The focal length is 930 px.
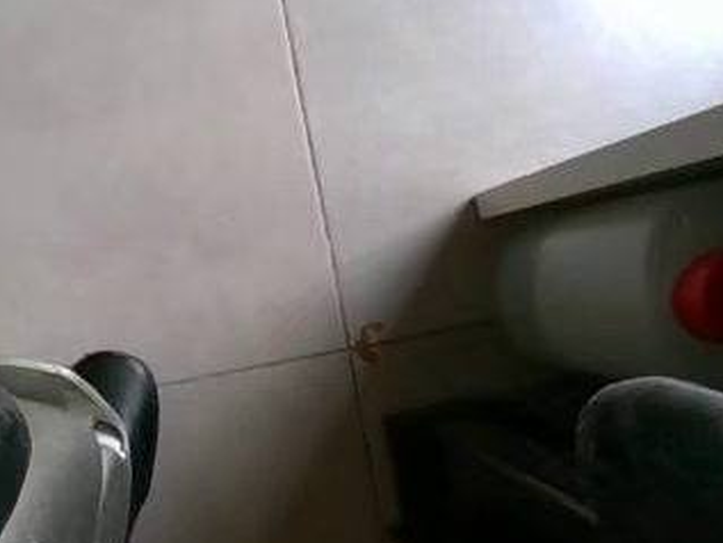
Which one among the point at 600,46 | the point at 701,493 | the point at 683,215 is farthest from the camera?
the point at 600,46

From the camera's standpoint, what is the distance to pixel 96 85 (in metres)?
0.623

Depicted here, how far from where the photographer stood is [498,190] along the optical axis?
0.649 metres

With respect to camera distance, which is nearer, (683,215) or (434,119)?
(683,215)

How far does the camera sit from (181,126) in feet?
2.087

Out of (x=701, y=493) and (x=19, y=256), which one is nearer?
(x=701, y=493)

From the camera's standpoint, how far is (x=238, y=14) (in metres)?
0.645

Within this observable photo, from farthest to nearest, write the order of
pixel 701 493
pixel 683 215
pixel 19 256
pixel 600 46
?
1. pixel 600 46
2. pixel 19 256
3. pixel 683 215
4. pixel 701 493

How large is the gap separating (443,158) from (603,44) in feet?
0.461

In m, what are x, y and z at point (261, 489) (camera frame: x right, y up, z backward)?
(-0.072, -0.156, -0.651)

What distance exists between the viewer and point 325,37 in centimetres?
66.1

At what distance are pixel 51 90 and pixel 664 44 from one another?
0.436 m

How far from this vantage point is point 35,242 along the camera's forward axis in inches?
24.26

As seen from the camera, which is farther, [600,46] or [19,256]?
[600,46]

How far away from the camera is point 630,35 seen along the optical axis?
0.699 meters

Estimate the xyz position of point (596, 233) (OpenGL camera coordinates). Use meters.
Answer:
(0.128, 0.020, -0.535)

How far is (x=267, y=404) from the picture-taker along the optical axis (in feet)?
2.137

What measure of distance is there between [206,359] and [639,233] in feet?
0.986

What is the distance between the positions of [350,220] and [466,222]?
83 mm

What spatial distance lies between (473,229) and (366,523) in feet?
0.735

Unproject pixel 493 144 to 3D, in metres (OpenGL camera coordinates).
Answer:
(0.092, 0.089, -0.681)

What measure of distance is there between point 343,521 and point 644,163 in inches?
13.67

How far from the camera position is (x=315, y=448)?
0.658 metres
